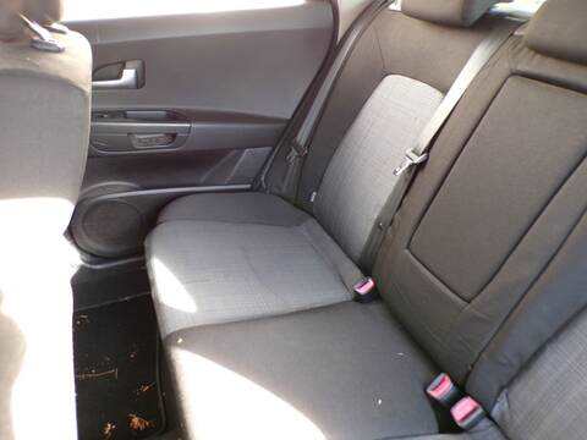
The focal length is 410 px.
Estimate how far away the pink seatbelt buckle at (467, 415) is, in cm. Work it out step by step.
Endpoints: (455, 423), (478, 403)
Physical size ≈ 5.5 cm
Size in the image = √((478 - 455)² + (423 - 403)²) = 30 px
Depth = focal length × physical size / size in the image = 410 × 5.5 / 30 = 75.2 cm
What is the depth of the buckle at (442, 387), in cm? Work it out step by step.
Endpoints: (432, 380), (455, 402)
Physical size ≈ 6.1 cm
Size in the image = √((455 - 432)² + (402 - 380)²) = 32 px
Depth = focal length × physical size / size in the image = 410 × 6.1 / 32 = 78.2 cm
